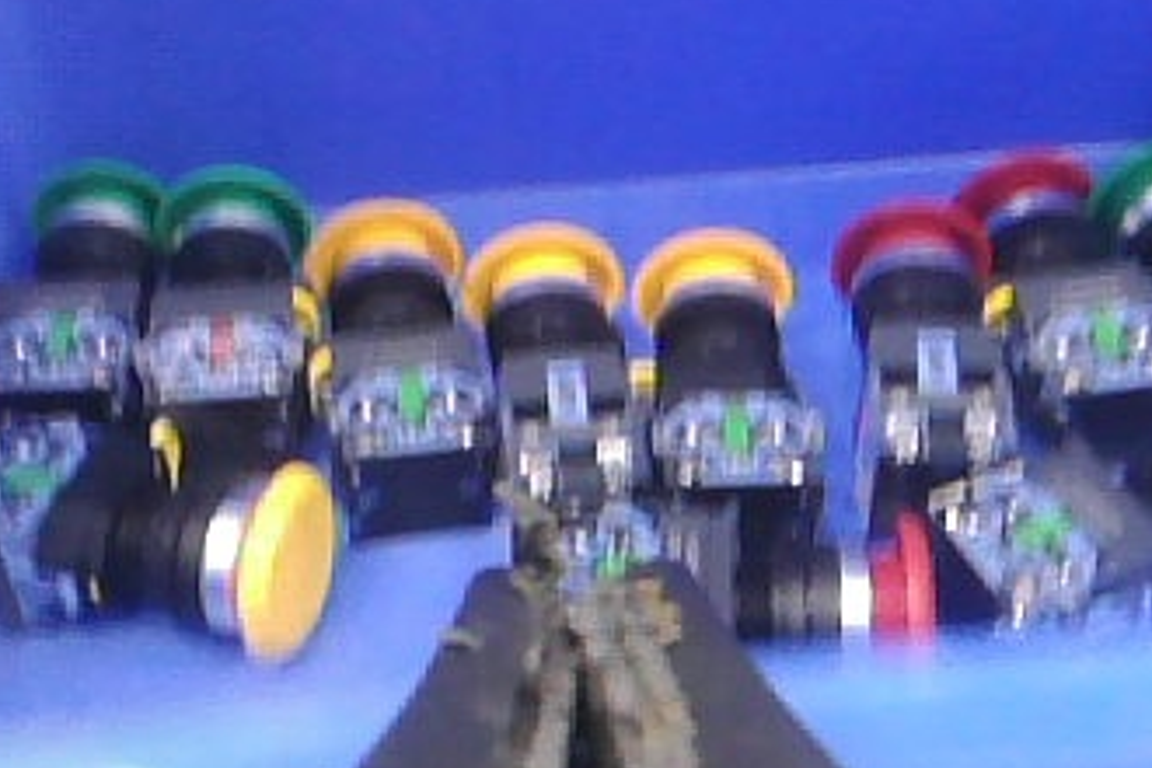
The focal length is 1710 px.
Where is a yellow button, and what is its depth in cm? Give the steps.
Pixel: (284, 567)
Endpoints: (269, 657), (304, 465)
Size in the image = √((304 - 269)² + (657 - 465)²) = 195 px
True size ≈ 3.8 cm
Distance from the camera = focal length × true size / size in the image = 1710 × 3.8 / 195 = 33.3 cm
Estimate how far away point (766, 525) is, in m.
0.356
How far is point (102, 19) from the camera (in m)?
0.425
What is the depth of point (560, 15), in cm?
43.9
